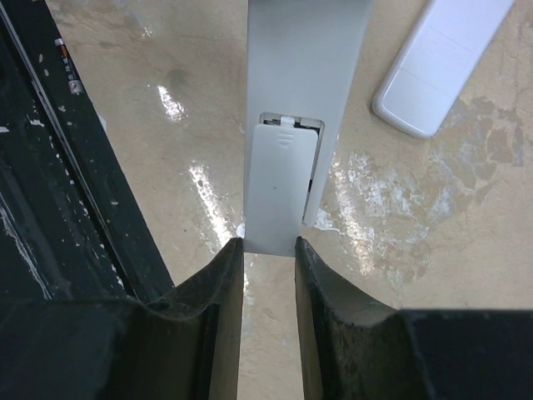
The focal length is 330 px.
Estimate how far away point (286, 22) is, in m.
0.096
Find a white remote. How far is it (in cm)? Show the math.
Pixel: (437, 58)
Endpoints: (410, 37), (470, 73)
Apparent size = √((470 - 410)² + (73 - 37)²) = 70 px
Real size ≈ 5.2 cm
Distance from the camera = focal length × real size / apparent size = 330 × 5.2 / 70 = 24.5 cm
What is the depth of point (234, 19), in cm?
24.7
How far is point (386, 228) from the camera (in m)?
0.277
